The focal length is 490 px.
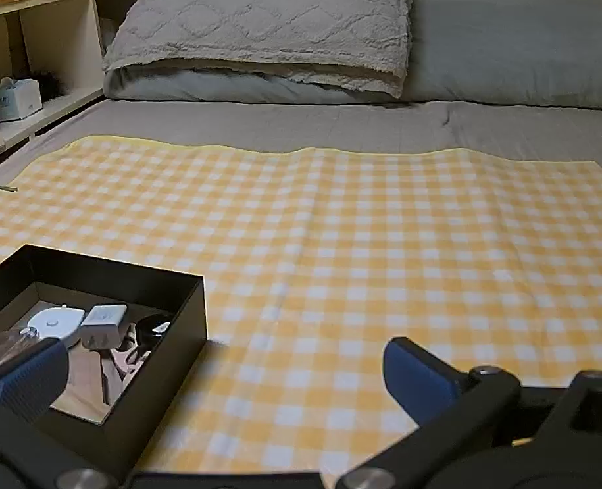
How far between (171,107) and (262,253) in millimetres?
658

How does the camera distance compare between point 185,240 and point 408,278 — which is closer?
point 408,278

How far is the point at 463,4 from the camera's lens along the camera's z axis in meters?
1.120

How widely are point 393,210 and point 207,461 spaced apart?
0.411 m

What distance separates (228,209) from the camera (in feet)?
2.148

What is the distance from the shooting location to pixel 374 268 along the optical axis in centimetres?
52.2

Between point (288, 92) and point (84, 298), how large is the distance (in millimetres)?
754

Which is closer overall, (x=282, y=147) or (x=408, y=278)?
(x=408, y=278)

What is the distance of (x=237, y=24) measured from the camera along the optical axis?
1001 mm

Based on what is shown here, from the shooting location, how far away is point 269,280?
0.514 meters

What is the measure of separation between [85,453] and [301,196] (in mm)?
470

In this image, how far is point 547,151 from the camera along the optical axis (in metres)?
0.793

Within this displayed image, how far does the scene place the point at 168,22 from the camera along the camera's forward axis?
1.011 m

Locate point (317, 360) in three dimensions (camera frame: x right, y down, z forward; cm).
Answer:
(1.5, 9.7, 40.3)

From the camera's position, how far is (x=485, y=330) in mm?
425

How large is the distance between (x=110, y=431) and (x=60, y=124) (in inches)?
35.74

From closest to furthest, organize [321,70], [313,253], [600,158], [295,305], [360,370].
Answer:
[360,370] < [295,305] < [313,253] < [600,158] < [321,70]

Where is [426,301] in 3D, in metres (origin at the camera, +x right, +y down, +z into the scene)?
(0.123, 0.055, 0.467)

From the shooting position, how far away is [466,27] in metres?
1.052

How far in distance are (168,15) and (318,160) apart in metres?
0.568

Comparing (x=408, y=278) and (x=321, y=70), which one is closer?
(x=408, y=278)

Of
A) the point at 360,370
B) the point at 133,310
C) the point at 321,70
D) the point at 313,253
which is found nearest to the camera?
the point at 360,370

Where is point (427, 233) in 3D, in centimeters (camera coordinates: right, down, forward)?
(15.2, -1.2, 57.7)
